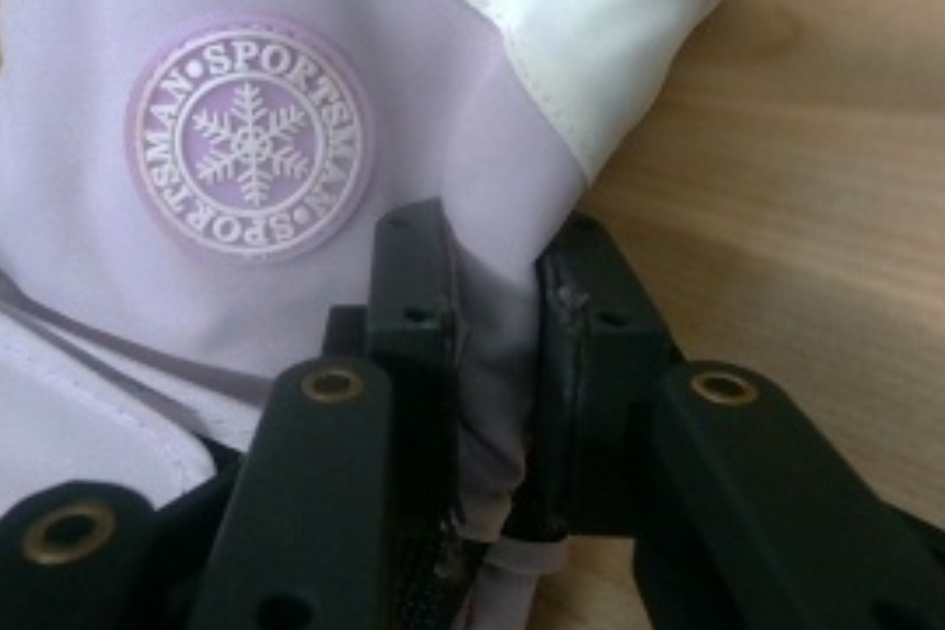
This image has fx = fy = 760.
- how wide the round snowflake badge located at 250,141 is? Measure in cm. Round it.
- The physical width of the round snowflake badge located at 250,141 comes out to 3 cm.
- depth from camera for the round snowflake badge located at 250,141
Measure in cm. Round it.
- The round snowflake badge located at 250,141 is at a depth of 9 cm.
